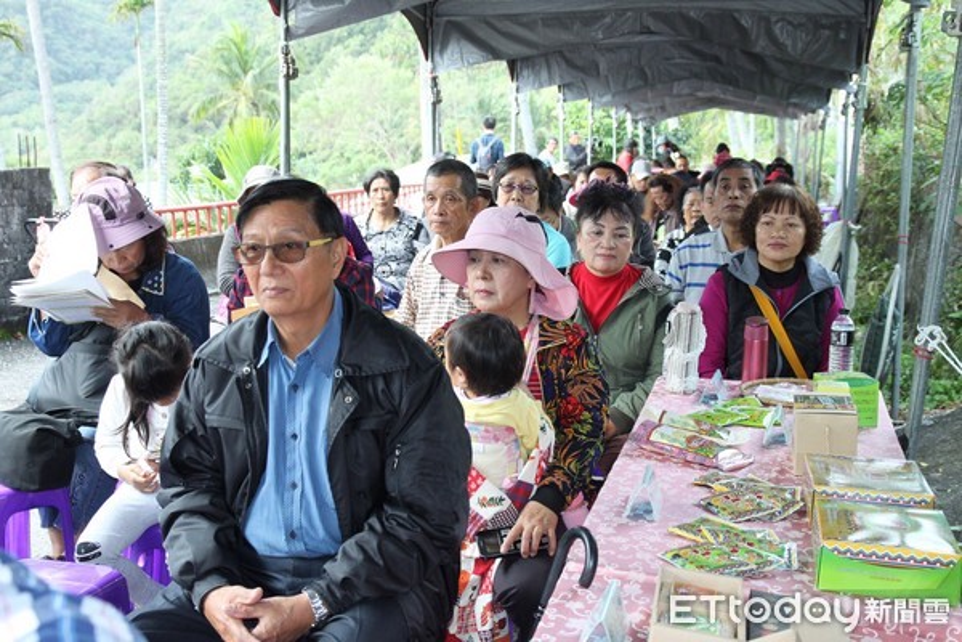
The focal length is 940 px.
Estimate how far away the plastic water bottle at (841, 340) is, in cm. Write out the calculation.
Endpoints: (845, 309), (839, 371)
True size ~ 22.4 cm
Size in pixels = sqrt((845 - 839)**2 + (371 - 309)**2) = 62 px
Distance = focal length * true size / size in pixels = 940 * 22.4 / 62 = 339.6 cm
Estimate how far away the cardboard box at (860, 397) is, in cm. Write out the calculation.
Endpoints: (816, 373), (876, 427)
True size ~ 25.1 cm
Size in pixels = sqrt((876 - 816)**2 + (427 - 373)**2) = 81 px
Distance = focal length * true size / size in pixels = 940 * 25.1 / 81 = 291.3 cm
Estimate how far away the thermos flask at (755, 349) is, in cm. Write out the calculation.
Endpoints: (757, 316), (753, 381)
True size ~ 24.6 cm
Size in pixels = sqrt((757 - 753)**2 + (381 - 316)**2) = 65 px
Distance = focal length * true size / size in pixels = 940 * 24.6 / 65 = 355.8 cm
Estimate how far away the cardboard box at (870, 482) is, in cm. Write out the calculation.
Endpoints: (805, 482), (927, 481)
True size ~ 27.6 cm
Size in pixels = sqrt((927 - 805)**2 + (482 - 481)**2) = 122 px
Distance = focal length * true size / size in pixels = 940 * 27.6 / 122 = 212.7 cm
